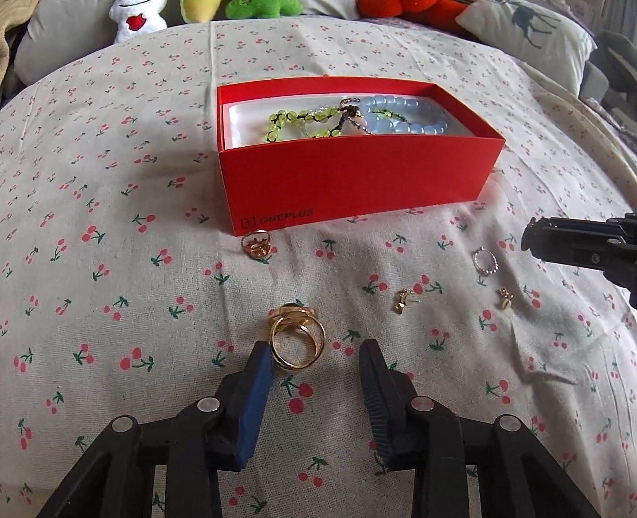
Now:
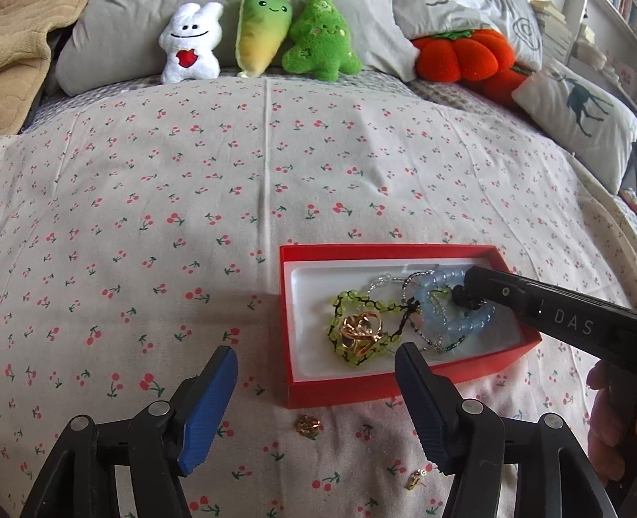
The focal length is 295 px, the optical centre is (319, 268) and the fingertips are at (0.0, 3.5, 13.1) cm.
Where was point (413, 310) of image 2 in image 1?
[354, 114]
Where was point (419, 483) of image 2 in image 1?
[410, 306]
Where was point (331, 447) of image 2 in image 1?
[288, 270]
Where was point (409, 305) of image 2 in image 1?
[347, 108]
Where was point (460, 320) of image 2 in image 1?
[408, 124]
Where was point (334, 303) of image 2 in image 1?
[272, 118]
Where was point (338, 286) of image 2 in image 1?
[277, 110]
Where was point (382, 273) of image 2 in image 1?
[323, 104]
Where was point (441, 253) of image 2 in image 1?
[382, 88]
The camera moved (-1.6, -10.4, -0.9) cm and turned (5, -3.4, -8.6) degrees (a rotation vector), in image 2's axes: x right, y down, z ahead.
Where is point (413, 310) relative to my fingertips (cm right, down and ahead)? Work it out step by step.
Match in image 1: (354, 114)
Lens distortion: too large to triangulate
Depth by eye ≈ 18.1 cm
Right of the camera ≈ 6.1 cm
Down from the camera ≈ 2.7 cm
Offset = (right, down, depth) − fingertips = (6.1, 2.7, 18.1) − (0.0, 3.5, 13.1) = (6.1, -0.8, 5.0) cm
Between the fingers? no
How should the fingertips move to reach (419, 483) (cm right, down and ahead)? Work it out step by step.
Match in image 1: (410, 306)
Lens distortion: too large to triangulate
Depth by eye ≈ 15.1 cm
Right of the camera ≈ 6.8 cm
Down from the camera ≈ 14.5 cm
Offset = (right, down, depth) − fingertips = (6.8, 14.5, 15.1) − (0.0, 3.5, 13.1) = (6.8, 11.0, 2.0) cm
Between the fingers? no
